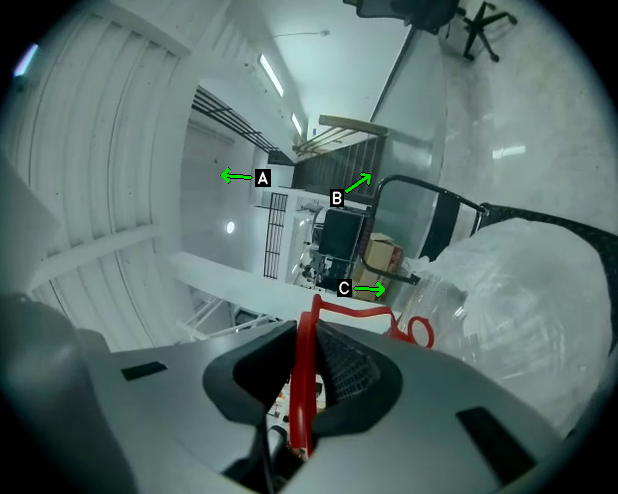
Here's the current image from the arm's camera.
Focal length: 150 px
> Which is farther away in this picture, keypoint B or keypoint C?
Keypoint B
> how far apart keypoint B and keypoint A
Approx. 20.6 feet
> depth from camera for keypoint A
Approx. 19.5 feet
